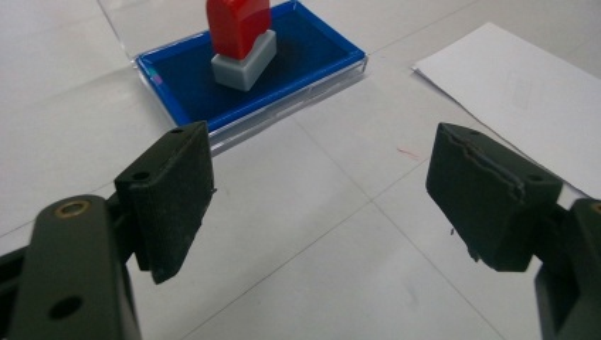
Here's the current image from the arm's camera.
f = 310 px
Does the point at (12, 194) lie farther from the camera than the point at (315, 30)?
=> no
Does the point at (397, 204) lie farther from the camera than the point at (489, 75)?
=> no
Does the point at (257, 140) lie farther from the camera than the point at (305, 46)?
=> no
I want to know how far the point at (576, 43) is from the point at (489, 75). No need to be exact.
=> approx 100 mm
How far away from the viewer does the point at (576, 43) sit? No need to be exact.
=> Estimated at 254 mm.
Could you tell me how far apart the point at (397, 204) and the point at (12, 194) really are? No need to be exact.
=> roughly 205 mm
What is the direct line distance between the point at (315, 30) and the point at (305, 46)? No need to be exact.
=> Just about 20 mm.
